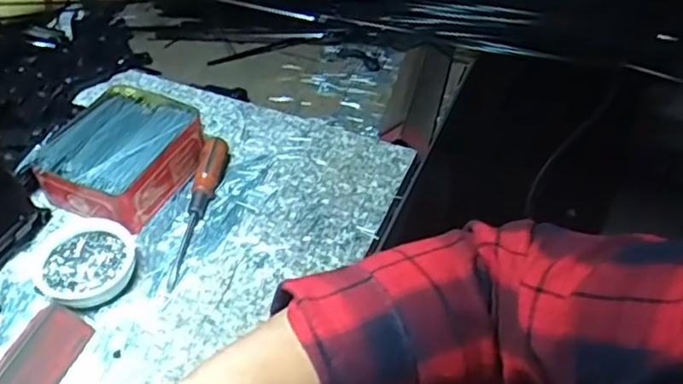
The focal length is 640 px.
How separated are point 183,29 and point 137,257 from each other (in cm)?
37.9

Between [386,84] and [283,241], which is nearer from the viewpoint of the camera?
[283,241]

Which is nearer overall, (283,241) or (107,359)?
(107,359)

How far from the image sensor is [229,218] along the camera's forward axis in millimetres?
544

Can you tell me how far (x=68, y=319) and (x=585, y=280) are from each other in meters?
0.35

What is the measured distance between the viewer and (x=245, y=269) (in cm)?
50.9

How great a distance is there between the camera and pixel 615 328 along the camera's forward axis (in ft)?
0.97

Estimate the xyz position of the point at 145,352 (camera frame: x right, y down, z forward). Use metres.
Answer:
(-0.141, 0.115, 0.459)

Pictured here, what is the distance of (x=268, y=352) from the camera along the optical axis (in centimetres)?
30.2

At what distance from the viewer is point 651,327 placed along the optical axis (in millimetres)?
283

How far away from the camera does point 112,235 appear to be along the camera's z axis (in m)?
0.51

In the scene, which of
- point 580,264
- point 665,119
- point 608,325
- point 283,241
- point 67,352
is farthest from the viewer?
point 665,119

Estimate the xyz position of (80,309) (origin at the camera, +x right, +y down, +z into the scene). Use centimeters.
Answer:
(-19.4, 8.7, 47.5)

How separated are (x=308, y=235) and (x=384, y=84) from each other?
0.26m

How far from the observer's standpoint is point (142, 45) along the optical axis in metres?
0.77

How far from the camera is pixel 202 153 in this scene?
574 mm

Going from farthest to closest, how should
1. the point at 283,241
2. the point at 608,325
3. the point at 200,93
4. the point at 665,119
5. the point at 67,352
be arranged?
the point at 665,119, the point at 200,93, the point at 283,241, the point at 67,352, the point at 608,325

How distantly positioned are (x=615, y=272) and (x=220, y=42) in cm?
59.3

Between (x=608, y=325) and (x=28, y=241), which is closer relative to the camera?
(x=608, y=325)

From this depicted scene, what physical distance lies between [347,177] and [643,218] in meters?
1.34

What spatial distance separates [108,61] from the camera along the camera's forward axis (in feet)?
2.30

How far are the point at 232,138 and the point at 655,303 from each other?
16.83 inches

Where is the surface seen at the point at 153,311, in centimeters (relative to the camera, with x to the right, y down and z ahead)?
(-14.2, 9.0, 48.1)
